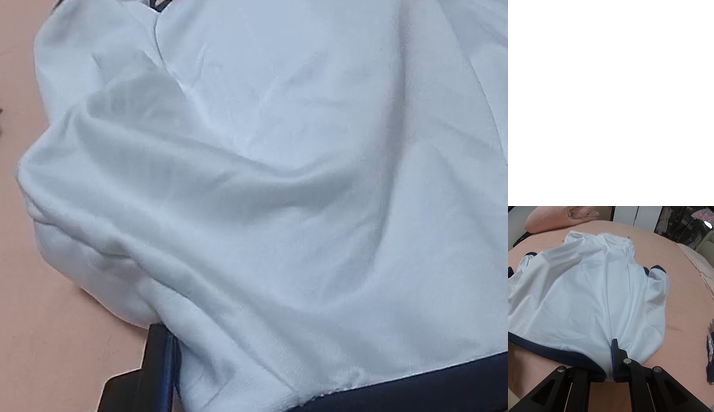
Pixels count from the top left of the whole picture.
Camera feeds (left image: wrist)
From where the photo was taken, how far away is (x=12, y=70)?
0.275m

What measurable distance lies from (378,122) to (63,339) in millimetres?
131

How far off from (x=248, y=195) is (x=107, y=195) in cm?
4.1

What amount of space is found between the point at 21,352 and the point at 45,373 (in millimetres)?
15

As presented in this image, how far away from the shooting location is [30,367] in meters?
0.140

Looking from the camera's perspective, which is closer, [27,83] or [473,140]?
[473,140]

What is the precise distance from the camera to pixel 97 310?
153 millimetres

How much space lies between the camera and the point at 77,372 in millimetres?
138

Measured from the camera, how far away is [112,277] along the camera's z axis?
129mm

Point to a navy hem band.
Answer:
(490, 378)

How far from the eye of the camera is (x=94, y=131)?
136 millimetres

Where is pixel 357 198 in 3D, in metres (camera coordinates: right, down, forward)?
(0.030, -0.002, 0.129)

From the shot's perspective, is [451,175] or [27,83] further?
[27,83]

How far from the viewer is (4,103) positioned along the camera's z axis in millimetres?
249

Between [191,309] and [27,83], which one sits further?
[27,83]

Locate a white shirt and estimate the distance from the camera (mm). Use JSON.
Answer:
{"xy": [381, 122], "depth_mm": 141}

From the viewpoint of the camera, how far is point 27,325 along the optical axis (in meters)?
0.151

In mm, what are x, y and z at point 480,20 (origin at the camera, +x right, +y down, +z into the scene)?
(115, -90, 191)

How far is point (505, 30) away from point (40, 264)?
241mm
